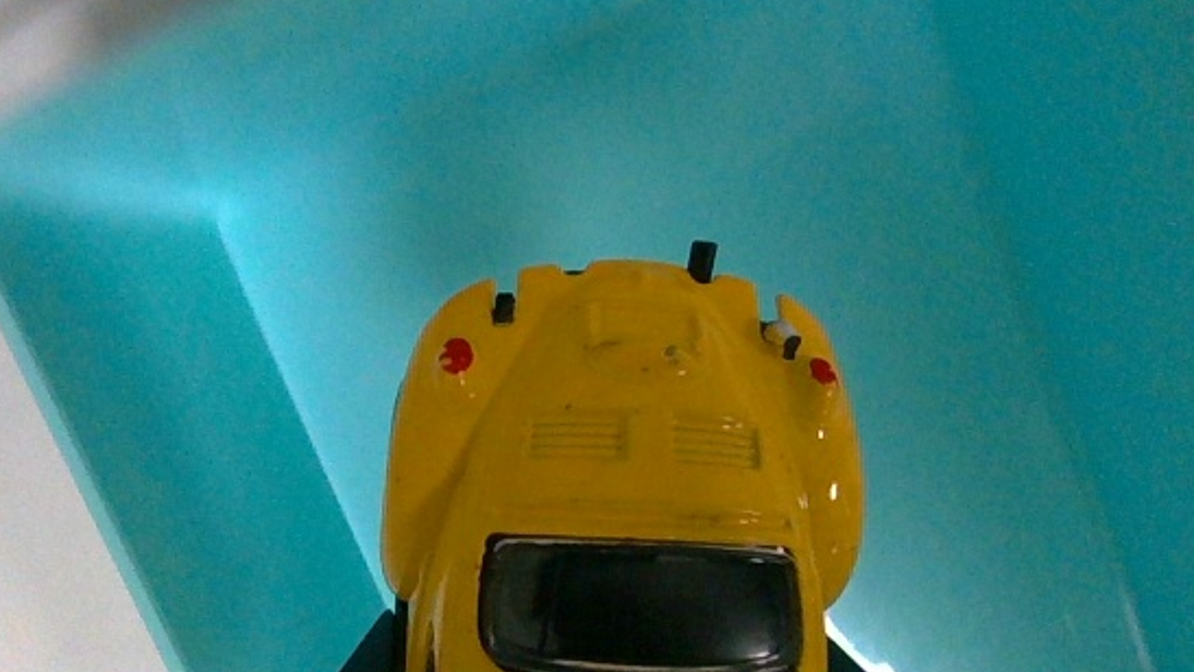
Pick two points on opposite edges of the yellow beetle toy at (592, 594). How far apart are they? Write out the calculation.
Physical size ≈ 4.0 cm
Endpoints: (396, 594), (839, 594)
Apparent size = 839 - 396 = 443 px
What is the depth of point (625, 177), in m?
0.26
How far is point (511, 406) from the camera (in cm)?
7.4
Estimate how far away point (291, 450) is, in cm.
28.0
